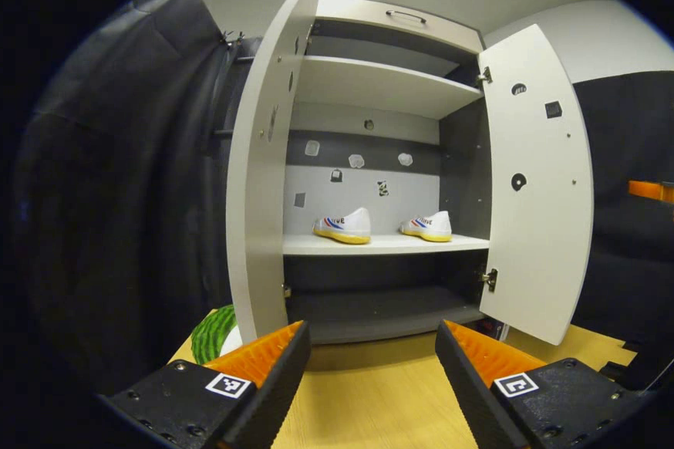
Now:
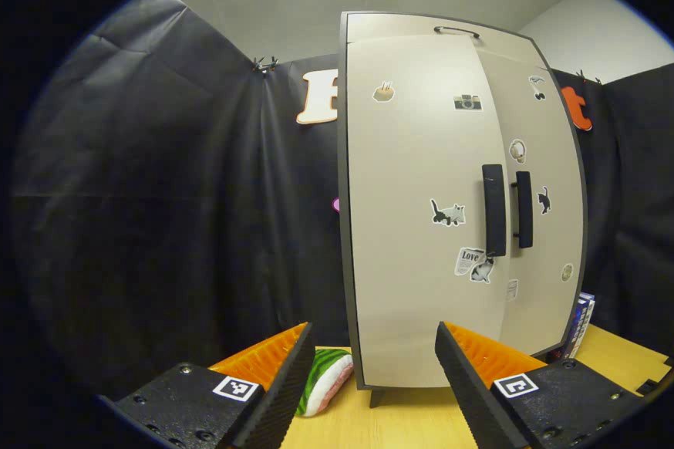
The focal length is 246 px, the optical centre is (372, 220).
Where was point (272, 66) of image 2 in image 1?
[238, 40]
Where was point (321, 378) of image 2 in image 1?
[234, 329]
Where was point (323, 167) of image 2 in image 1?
hidden
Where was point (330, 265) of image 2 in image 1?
hidden
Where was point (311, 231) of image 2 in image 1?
hidden
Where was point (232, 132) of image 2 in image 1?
[187, 91]
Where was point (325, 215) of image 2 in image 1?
hidden
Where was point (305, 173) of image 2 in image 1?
hidden
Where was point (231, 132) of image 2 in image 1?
[186, 90]
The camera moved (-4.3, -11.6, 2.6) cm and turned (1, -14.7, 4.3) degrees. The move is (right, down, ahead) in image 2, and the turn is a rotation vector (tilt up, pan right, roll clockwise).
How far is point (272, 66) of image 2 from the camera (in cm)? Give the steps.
Match in image 1: (238, 40)
Lens distortion: too large to triangulate
Estimated depth ≈ 84.4 cm
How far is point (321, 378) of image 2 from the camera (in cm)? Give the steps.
Match in image 1: (234, 329)
Lens distortion: too large to triangulate
Estimated depth ≈ 43.3 cm
